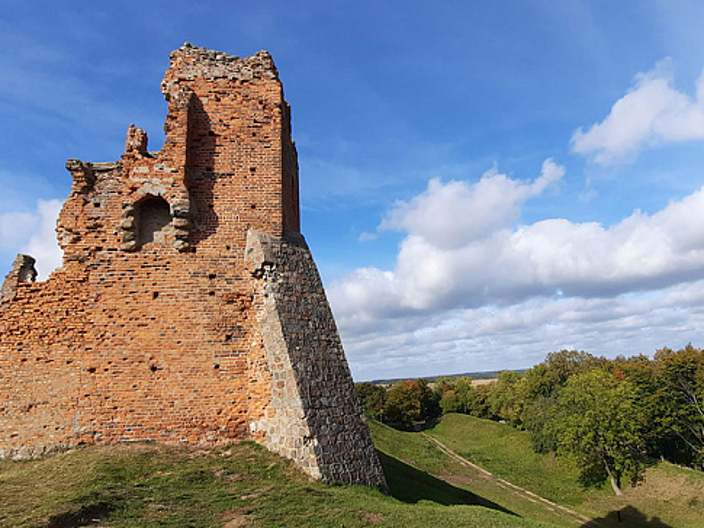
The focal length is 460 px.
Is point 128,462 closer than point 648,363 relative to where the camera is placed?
Yes

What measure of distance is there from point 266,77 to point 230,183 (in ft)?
10.6

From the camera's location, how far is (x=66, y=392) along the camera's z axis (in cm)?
1096

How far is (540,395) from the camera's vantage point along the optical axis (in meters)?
47.7

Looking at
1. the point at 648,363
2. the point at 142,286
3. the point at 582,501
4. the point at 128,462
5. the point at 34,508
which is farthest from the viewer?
the point at 648,363

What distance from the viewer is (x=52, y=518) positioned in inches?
270

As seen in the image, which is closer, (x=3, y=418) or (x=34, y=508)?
(x=34, y=508)

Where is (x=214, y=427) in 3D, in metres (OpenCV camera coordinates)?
(-3.11, 3.73, 10.61)

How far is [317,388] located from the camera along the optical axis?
10.4 metres

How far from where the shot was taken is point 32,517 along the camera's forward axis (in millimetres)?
6957

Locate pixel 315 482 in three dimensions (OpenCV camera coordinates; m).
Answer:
(-0.72, 4.43, 9.26)

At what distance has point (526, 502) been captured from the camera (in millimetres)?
24427

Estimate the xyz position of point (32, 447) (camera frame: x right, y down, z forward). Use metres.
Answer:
(-7.09, 4.11, 10.63)

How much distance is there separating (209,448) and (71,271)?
5.54m

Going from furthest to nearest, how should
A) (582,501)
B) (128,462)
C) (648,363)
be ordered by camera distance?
(648,363), (582,501), (128,462)

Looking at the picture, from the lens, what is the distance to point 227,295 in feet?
37.6

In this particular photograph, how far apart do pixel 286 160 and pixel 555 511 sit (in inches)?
919

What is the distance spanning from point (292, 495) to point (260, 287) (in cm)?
482

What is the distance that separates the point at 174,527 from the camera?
7.05m

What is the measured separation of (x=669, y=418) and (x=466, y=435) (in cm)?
2050

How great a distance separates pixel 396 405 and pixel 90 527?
189 ft

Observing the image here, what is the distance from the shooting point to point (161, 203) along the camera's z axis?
12.1 m

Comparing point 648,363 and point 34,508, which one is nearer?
point 34,508
